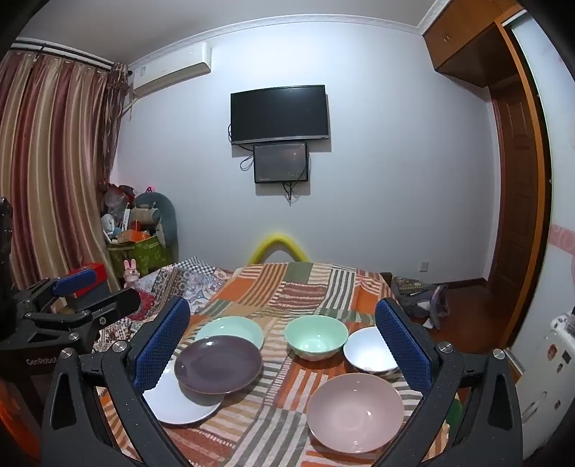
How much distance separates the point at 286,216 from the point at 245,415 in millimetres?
1486

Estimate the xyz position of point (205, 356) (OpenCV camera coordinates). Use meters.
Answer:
(-0.174, 0.270, 0.438)

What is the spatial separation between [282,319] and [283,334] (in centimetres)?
8.3

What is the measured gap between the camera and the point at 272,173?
155.9cm

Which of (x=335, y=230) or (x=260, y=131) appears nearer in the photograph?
(x=260, y=131)

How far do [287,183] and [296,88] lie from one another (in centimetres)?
74.2

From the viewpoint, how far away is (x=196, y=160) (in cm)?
168.6

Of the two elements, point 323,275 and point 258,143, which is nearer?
point 323,275

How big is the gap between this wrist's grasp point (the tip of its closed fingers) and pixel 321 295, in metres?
0.719

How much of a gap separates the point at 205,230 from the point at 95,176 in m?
1.241

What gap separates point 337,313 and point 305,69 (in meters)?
1.735

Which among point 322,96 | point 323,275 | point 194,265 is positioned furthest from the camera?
point 322,96

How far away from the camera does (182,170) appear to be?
5.649 feet

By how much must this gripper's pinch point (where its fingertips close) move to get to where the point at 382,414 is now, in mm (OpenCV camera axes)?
(170, 260, 127)

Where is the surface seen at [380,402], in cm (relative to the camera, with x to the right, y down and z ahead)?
(17.2, 28.3, 27.7)

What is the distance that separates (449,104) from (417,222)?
1.143 m

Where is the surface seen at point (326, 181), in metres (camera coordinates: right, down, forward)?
(0.338, -0.427, 1.592)

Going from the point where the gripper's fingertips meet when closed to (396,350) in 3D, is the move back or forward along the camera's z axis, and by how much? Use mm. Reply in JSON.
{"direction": "back", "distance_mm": 41}

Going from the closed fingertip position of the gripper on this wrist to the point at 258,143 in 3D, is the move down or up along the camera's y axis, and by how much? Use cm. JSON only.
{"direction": "up", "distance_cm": 73.6}

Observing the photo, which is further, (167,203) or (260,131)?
(167,203)

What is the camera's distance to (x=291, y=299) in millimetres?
818

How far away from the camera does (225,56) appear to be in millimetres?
1412

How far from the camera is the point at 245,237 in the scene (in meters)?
1.788

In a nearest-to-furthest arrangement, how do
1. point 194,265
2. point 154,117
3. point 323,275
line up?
point 323,275 < point 194,265 < point 154,117

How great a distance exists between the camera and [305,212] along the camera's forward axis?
1672 millimetres

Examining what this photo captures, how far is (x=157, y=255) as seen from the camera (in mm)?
1639

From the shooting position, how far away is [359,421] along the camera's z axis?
26.4cm
